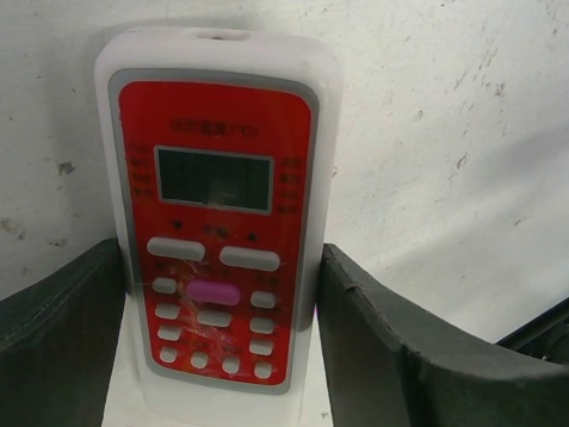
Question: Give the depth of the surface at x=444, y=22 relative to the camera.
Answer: 182 millimetres.

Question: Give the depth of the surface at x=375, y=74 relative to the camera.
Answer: 175 millimetres.

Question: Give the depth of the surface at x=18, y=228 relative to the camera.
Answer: 127 millimetres.

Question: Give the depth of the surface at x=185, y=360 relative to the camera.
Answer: 152 millimetres.

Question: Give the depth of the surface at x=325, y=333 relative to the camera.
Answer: 133 millimetres.

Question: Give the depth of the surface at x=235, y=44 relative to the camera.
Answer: 106 millimetres.

